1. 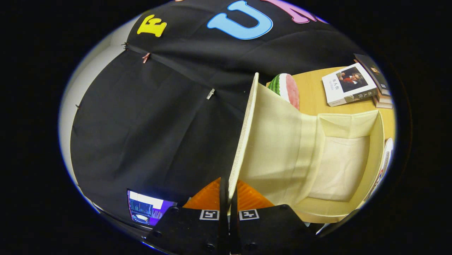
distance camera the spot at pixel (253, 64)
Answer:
I'd estimate 639 mm.
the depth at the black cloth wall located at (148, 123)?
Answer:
Maybe 720 mm.
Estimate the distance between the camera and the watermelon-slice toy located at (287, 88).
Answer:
428 mm or so.
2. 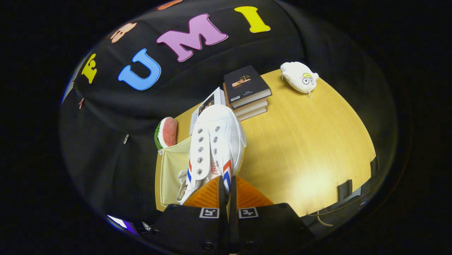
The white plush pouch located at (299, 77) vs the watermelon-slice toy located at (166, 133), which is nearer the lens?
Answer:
The white plush pouch is in front.
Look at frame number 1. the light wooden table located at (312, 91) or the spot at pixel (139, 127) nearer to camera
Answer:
Looks like the light wooden table located at (312, 91).
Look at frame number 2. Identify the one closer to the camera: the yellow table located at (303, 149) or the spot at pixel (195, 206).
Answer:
Going with the spot at pixel (195, 206).
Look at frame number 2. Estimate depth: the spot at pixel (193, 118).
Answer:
It's roughly 624 mm from the lens.
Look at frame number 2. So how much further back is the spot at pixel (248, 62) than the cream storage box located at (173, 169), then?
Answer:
Something like 228 mm.
